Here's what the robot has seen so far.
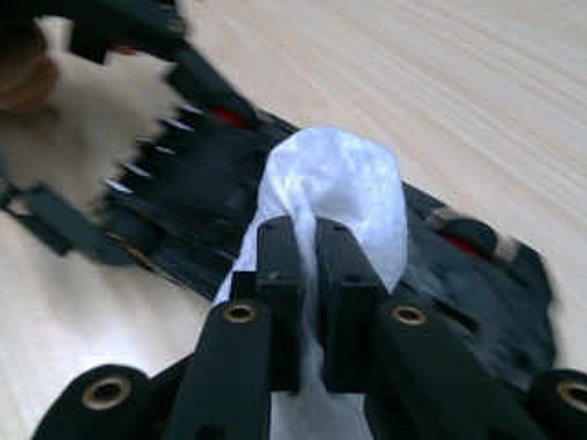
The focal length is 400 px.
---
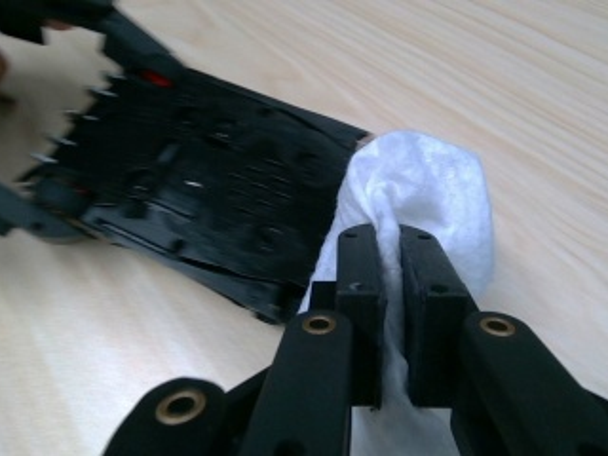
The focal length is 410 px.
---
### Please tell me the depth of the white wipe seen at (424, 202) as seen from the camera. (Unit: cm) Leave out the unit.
10.5

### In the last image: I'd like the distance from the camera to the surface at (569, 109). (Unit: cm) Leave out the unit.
17.2

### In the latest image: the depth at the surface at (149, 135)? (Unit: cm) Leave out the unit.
14.2

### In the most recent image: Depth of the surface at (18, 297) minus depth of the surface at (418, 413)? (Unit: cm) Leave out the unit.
7.7

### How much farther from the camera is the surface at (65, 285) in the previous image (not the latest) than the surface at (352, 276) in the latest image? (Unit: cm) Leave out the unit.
7.1

